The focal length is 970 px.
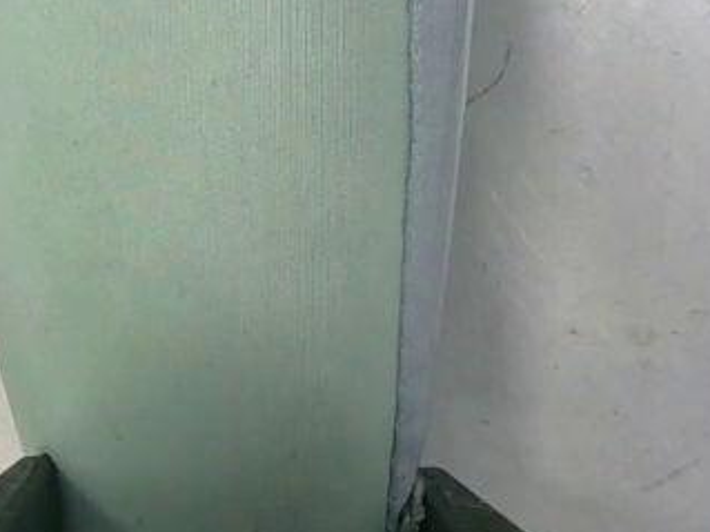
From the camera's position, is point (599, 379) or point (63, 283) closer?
point (63, 283)

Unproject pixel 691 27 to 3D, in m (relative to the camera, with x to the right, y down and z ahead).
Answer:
(0.046, -0.033, 0.144)

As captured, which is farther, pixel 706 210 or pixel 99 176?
pixel 706 210

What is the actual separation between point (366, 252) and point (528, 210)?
54 millimetres

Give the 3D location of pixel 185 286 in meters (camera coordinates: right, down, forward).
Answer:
(-0.020, 0.002, 0.110)

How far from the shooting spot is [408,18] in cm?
10.6

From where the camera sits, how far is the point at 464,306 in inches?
6.39

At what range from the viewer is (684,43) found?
14.5 cm

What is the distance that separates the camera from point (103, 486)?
4.76 inches

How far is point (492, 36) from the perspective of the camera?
15.2 cm

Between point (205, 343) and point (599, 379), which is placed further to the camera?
point (599, 379)

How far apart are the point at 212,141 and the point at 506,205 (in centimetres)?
6.4

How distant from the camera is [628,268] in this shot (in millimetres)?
153

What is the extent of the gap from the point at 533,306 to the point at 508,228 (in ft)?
0.043

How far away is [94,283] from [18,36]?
0.030 meters

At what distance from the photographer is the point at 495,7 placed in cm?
15.1

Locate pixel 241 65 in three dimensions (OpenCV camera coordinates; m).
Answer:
(-0.012, -0.021, 0.104)

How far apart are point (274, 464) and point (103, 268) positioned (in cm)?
3.1

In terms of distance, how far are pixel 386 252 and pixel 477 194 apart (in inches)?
2.01

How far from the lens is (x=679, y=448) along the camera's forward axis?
0.514ft

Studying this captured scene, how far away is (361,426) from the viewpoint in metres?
0.114
